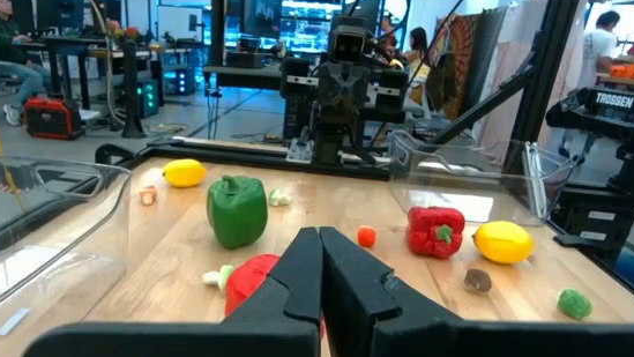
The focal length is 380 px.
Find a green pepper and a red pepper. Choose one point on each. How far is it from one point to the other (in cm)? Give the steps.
Green pepper: pixel (237, 198), depth ≈ 43.9 cm
Red pepper: pixel (434, 222), depth ≈ 46.8 cm
Gap across the image ≈ 24.6 cm
Depth gap = 46.8 - 43.9 = 2.9 cm
Straight-line distance = √(gap across the image² + depth gap²) = √(24.6² + 2.9²) = 24.8 cm
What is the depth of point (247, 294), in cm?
28.7
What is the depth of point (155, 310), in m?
0.351
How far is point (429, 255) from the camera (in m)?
0.481
